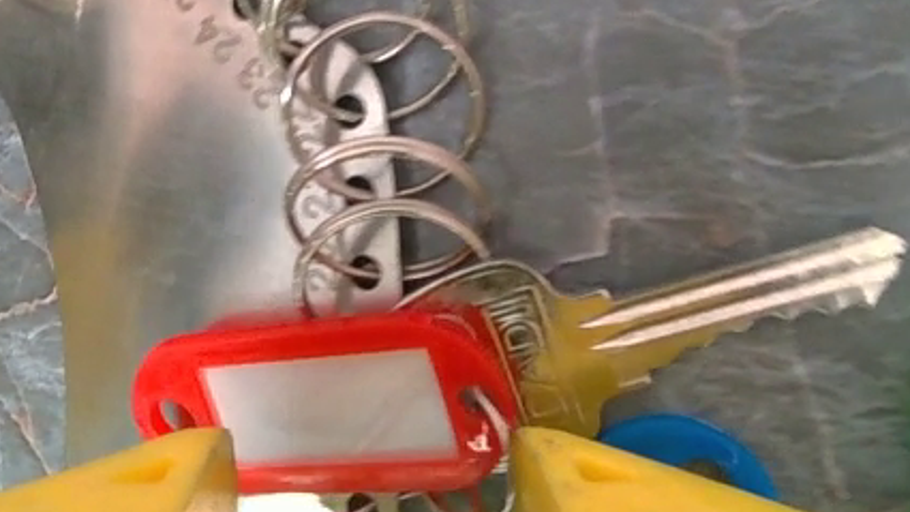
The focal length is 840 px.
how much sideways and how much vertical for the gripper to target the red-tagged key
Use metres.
0.004m left and 0.005m up

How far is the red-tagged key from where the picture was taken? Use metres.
0.095m

